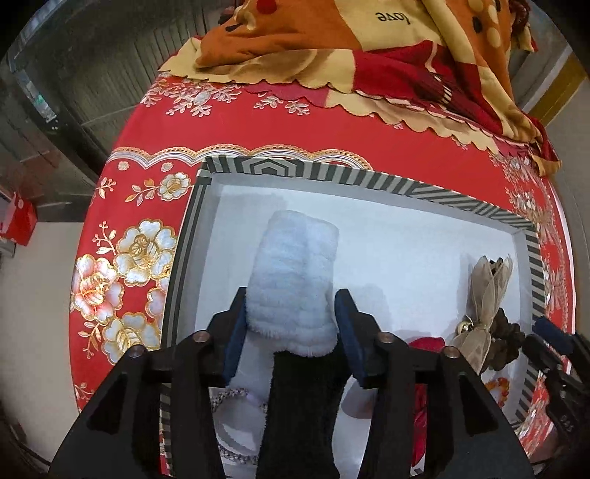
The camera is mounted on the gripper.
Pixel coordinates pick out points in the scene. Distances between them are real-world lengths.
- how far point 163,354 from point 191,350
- 1.4 cm.
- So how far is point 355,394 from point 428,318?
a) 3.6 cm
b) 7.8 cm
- b
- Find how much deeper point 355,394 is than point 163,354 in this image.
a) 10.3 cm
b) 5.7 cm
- b
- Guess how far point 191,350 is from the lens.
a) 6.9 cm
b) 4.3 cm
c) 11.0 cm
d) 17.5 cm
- a
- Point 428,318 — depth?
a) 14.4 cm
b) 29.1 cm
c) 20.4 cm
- a
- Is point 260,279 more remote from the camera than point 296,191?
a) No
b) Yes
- a
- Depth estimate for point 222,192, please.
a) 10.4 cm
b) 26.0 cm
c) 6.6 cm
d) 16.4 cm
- d
